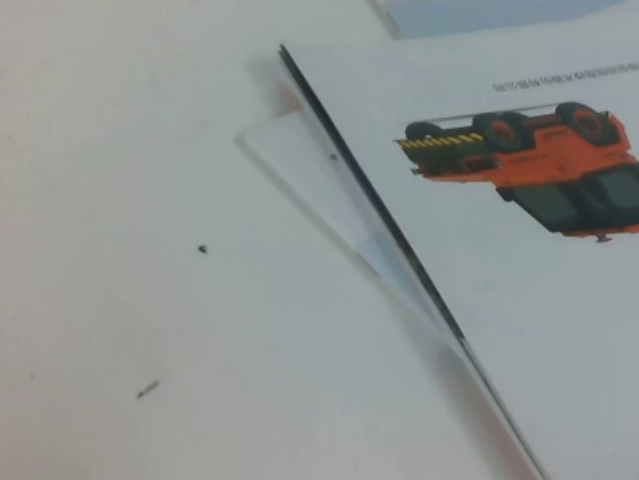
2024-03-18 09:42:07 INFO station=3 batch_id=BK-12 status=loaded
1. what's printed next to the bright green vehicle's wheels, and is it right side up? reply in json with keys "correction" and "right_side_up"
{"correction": "the vehicle is orange and black, not bright green, and there's a yellow and black striped part near its wheels", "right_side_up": false}
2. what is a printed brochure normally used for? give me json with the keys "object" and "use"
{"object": "printed brochure", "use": "giving people information about a product, company or service"}
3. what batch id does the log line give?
BK-12
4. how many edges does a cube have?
twelve edges
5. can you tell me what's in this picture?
some white papers or brochures lie on a pale surface with a few dark specks, and the top one has an upside-down picture of a vehicle on it.
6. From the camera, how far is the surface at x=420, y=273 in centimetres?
28.5 cm.
